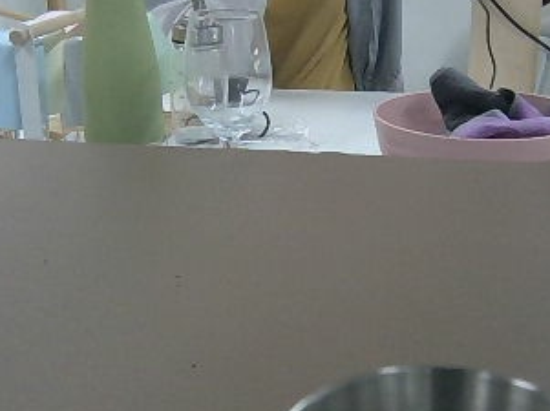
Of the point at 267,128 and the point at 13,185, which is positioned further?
the point at 267,128

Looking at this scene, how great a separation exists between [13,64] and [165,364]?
1.826 ft

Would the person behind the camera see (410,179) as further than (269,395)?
Yes

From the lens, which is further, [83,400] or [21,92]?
[21,92]

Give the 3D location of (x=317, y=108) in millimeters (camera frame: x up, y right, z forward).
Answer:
(139, 61, 1220)

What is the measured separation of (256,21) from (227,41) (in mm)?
32

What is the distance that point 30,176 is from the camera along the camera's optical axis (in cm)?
61.5

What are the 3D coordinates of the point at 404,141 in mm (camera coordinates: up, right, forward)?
(55, 112, 728)

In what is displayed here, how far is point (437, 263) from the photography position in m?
0.453

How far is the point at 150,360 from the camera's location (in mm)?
365

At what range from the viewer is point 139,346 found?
377 millimetres

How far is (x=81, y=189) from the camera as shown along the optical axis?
582 millimetres

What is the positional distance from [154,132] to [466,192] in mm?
313

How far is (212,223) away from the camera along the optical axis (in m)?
0.516

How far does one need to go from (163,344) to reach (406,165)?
0.964 feet

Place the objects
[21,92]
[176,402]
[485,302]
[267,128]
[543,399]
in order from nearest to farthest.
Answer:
1. [543,399]
2. [176,402]
3. [485,302]
4. [21,92]
5. [267,128]

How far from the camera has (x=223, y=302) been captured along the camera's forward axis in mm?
416

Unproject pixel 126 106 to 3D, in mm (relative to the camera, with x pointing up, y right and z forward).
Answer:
(85, -127, 740)

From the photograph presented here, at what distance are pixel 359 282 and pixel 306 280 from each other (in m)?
0.027

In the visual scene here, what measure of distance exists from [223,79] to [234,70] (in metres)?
0.012

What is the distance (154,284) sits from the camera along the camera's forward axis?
0.438 m

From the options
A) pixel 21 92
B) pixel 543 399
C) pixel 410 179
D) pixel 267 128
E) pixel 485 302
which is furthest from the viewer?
pixel 267 128

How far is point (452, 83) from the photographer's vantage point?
791 millimetres
